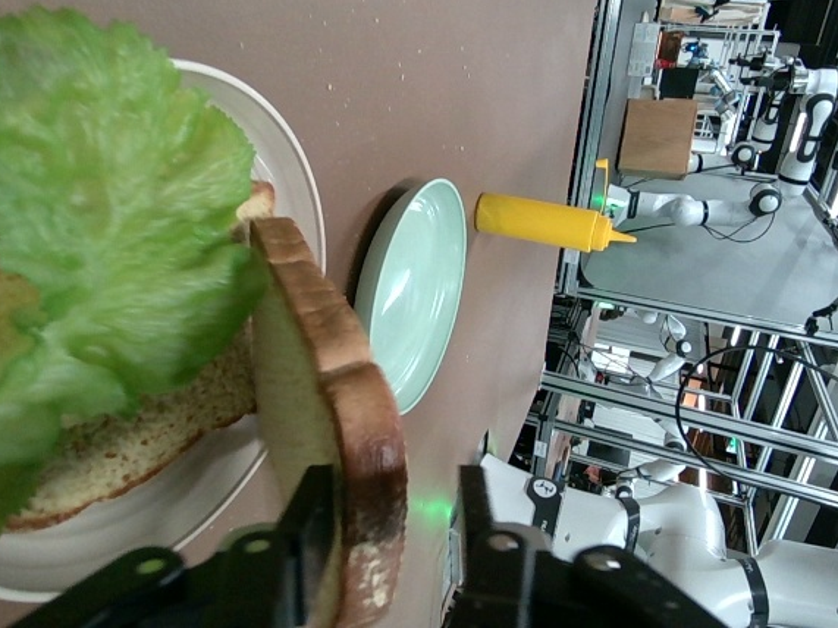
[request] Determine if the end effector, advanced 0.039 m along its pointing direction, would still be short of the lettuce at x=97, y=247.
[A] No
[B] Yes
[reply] A
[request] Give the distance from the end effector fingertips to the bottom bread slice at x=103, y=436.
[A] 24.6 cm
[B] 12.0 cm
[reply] B
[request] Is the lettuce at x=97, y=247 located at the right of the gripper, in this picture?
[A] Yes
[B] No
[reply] B
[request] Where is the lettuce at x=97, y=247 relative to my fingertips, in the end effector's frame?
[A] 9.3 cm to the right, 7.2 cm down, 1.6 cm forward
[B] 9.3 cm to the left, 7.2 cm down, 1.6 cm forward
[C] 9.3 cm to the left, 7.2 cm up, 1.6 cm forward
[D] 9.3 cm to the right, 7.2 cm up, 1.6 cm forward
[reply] C
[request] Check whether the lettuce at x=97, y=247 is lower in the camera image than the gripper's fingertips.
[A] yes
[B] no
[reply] B
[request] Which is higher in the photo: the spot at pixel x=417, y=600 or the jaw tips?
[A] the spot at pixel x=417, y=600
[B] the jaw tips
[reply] B
